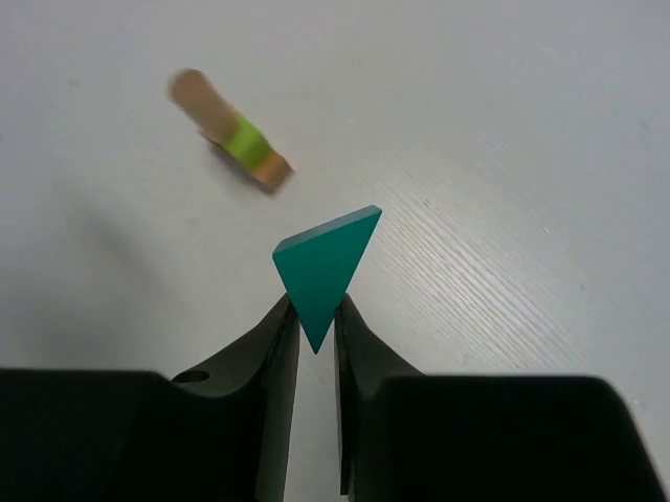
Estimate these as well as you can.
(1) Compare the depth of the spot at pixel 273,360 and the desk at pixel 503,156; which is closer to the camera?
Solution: The spot at pixel 273,360
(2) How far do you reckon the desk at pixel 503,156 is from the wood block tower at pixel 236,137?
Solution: ~19.2 centimetres
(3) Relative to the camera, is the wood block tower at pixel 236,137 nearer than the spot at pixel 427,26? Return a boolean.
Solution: True
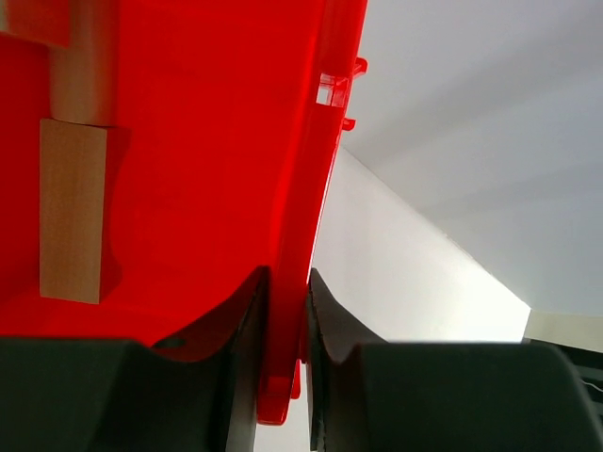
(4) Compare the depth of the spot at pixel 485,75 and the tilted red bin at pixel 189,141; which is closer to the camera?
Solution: The tilted red bin at pixel 189,141
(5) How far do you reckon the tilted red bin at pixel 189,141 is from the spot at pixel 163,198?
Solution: ~3.0 centimetres
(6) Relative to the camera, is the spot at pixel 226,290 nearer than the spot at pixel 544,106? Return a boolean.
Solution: True
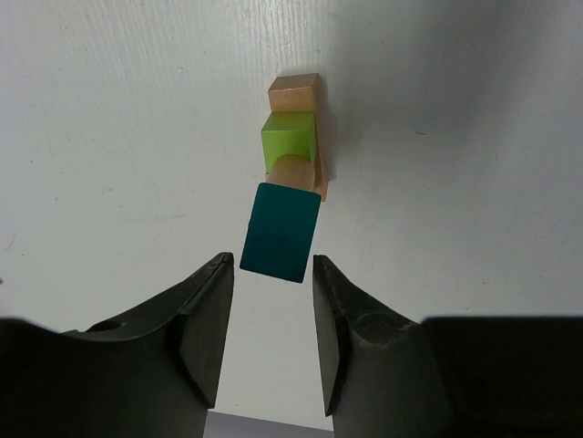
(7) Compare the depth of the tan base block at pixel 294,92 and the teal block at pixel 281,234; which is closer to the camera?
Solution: The teal block
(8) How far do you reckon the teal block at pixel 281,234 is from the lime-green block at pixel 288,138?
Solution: ~6.3 centimetres
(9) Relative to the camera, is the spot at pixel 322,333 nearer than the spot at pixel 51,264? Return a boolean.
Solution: True
